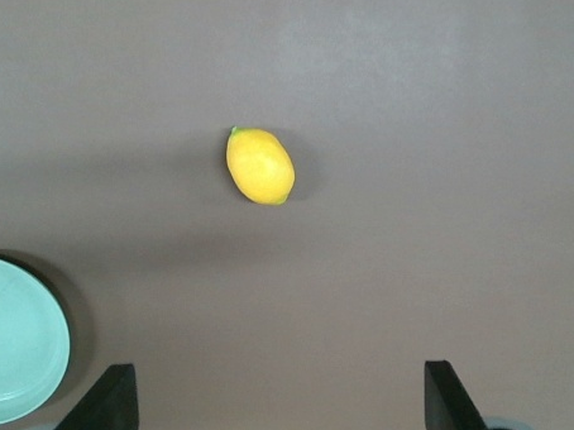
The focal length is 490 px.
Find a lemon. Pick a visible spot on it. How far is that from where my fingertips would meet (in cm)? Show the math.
Where the fingertips would meet: pixel (281, 368), depth ~ 16.4 cm
Lemon: pixel (258, 162), depth ~ 48.9 cm
Forward = object depth - fingertip depth = 48.9 - 16.4 = 32.5 cm
Right of the fingertips ~ -4.5 cm
Down from the fingertips ~ -8.8 cm
Total distance = sqrt(forward**2 + right**2 + down**2) = sqrt(32.5**2 + (-4.5)**2 + (-8.8)**2) = 34.0 cm
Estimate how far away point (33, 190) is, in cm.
52.4
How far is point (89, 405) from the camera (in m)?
0.122
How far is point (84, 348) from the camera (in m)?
0.559
